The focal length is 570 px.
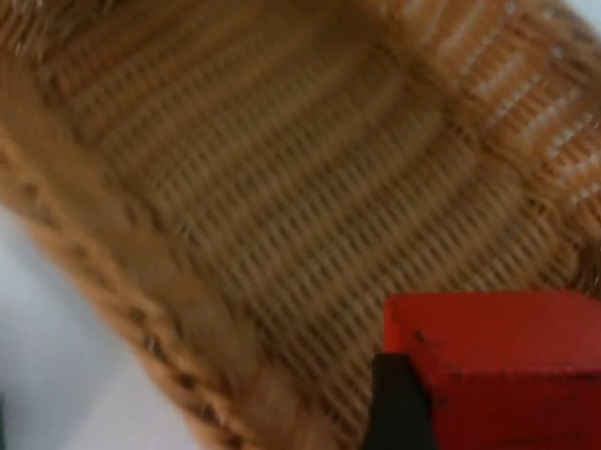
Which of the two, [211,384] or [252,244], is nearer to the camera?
[211,384]

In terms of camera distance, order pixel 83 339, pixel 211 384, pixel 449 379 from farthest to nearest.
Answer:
pixel 83 339
pixel 211 384
pixel 449 379

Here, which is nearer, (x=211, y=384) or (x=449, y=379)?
(x=449, y=379)

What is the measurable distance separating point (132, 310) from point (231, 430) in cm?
4.6

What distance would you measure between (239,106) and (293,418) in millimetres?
133

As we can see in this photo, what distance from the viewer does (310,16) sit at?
0.268 m

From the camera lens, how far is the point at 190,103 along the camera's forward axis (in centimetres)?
25.1

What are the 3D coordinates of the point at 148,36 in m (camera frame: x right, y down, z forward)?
(-0.069, -0.089, 0.258)

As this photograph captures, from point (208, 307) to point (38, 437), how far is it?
0.084 metres

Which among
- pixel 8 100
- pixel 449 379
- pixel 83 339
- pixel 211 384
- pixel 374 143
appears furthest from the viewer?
pixel 374 143

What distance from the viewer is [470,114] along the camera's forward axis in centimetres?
25.9

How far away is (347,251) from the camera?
0.241 meters

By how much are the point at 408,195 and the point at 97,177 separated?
0.424 feet

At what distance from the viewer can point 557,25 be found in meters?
0.217

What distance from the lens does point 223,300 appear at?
23.0 centimetres

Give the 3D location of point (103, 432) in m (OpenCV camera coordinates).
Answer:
(-0.078, 0.077, 0.226)

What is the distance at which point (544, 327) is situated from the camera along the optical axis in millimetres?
119

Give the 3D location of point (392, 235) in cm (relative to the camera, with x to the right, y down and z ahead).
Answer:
(3.7, 0.0, 24.4)

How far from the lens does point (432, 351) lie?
10.9 centimetres

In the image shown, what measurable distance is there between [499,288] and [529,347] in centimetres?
13.9

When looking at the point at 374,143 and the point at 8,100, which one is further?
the point at 374,143

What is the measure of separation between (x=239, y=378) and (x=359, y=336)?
0.060m

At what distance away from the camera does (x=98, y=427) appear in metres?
0.226
